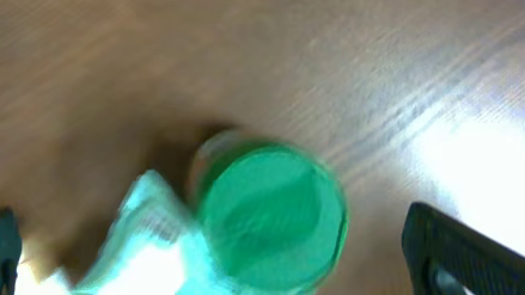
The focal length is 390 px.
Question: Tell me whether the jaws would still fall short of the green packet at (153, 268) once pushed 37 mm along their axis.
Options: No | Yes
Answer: Yes

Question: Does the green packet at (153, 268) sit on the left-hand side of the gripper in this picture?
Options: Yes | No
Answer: Yes

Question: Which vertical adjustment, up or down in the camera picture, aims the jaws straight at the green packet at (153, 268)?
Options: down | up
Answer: down

